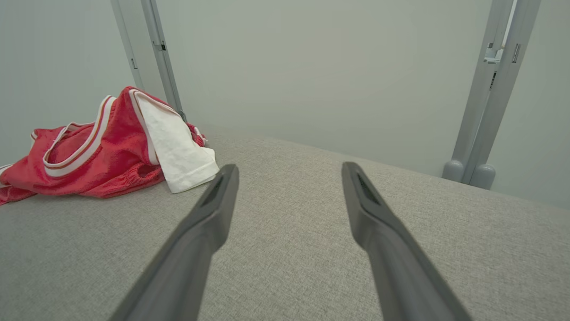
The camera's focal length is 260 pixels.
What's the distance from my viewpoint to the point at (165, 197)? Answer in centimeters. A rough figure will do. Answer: Roughly 32cm.
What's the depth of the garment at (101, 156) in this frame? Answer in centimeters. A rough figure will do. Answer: Roughly 32cm.
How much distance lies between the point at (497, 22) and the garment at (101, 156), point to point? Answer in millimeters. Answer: Roughly 649mm.
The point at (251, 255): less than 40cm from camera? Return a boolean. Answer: True
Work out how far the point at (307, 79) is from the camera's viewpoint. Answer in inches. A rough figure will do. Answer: Roughly 25in.
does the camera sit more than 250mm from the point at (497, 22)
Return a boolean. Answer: True
